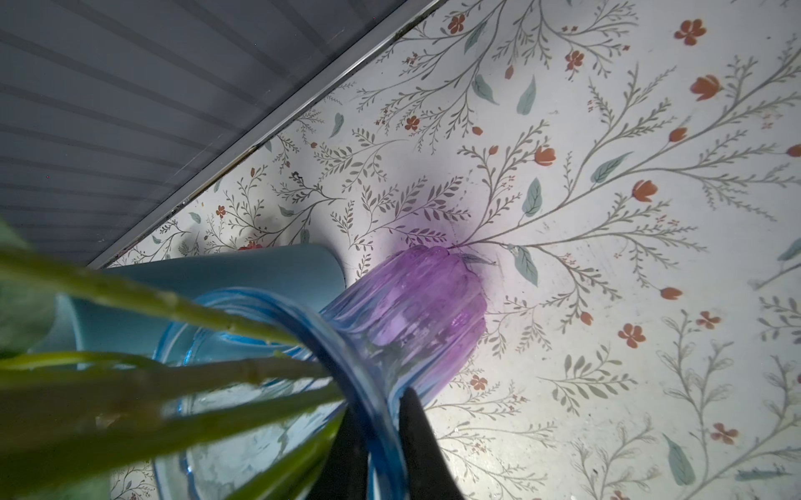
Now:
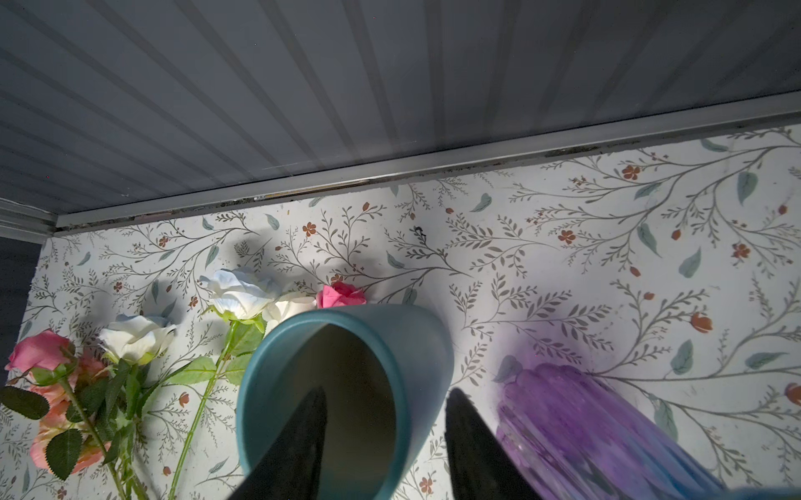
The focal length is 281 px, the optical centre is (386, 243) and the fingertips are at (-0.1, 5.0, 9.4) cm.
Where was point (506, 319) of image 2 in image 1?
[380, 225]
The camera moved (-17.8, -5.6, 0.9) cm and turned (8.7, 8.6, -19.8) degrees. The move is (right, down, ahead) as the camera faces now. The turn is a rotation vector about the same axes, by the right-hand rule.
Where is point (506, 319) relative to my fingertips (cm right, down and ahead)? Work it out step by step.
Match in image 1: (380, 225)
Lens distortion: small
Corrected for the turn = (380, 225) rotated by (-8.7, -8.6, 19.8) degrees = (337, 259)
Shift in x = 337 - 506 = -169 px
Pixels from centre = 337 - 386 = -49 px
Depth = (focal length * move right - pixels from centre * move ahead) / shift = (281 * (-17.8) - (-49) * 0.9) / (-169) = (-5001.8 - (-44.1)) / (-169) = -4957.7 / (-169) = 29.3 cm
Right of the camera ≈ 12.6 cm
Down from the camera ≈ 7.4 cm
From the fingertips = (right, down, depth) - fingertips = (12.6, 7.4, 29.3) - (-0.1, 5.0, 9.4) = (12.7, 2.4, 19.9) cm
Would the fingertips close on that exact spot? no
